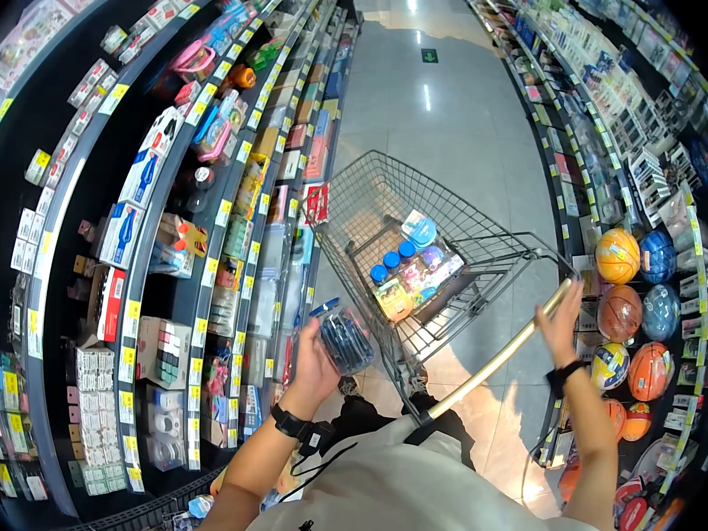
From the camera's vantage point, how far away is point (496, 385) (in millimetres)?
1231

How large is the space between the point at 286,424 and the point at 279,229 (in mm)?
921

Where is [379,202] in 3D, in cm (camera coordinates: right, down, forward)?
(11.2, -27.1, 116.0)

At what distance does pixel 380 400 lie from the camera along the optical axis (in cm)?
136.4

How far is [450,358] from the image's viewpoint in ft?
4.189

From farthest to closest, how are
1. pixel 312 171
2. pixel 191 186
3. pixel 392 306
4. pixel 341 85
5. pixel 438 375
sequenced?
1. pixel 341 85
2. pixel 312 171
3. pixel 438 375
4. pixel 392 306
5. pixel 191 186

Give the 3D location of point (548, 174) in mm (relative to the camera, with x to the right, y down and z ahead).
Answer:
(1222, -563, 1315)

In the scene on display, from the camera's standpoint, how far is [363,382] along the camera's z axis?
4.447 ft

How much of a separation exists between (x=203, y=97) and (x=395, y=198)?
0.840 meters

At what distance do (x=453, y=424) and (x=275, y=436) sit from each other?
453 mm

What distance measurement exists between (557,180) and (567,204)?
17.6 centimetres

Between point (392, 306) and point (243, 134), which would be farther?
point (392, 306)

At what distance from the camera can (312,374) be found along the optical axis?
0.396 metres

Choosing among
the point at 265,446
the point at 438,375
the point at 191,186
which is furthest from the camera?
the point at 438,375

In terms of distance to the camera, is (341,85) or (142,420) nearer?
(142,420)

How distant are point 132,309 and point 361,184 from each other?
919 millimetres

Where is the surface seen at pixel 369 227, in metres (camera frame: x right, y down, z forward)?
(0.064, -0.161, 1.143)

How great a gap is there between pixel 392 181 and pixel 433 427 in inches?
34.20

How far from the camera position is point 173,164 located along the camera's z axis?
0.534 metres

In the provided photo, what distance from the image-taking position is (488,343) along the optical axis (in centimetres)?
129.3

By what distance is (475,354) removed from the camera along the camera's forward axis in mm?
1282

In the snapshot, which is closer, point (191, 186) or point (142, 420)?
point (142, 420)

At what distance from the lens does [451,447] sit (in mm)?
450
